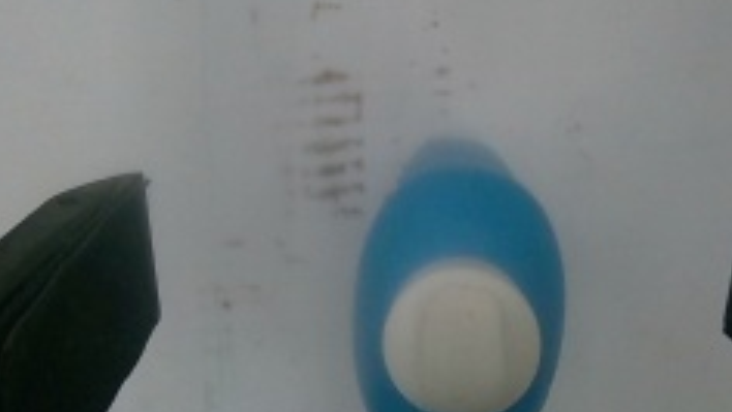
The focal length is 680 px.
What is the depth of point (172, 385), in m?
0.35
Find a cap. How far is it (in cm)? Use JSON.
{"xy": [460, 339], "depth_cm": 13.1}
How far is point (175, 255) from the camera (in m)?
0.34
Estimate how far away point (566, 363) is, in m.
0.33
